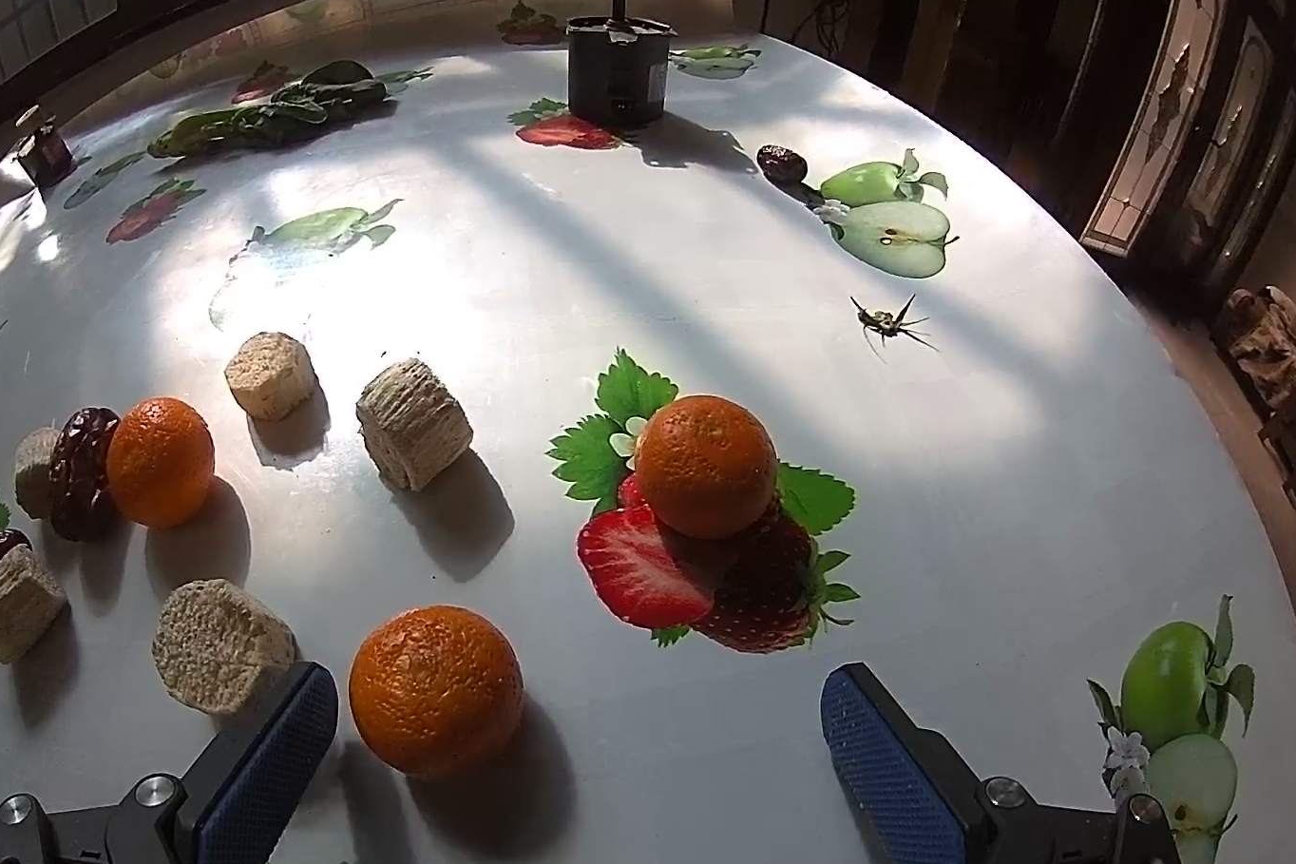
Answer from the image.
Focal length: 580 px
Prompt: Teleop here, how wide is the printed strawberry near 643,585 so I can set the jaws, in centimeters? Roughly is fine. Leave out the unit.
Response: 2

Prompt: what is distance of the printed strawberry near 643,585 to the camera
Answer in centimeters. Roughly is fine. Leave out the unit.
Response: 13

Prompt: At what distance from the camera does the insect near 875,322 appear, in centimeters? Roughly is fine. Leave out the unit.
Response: 18

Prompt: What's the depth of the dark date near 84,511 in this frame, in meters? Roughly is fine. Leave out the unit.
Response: 0.13

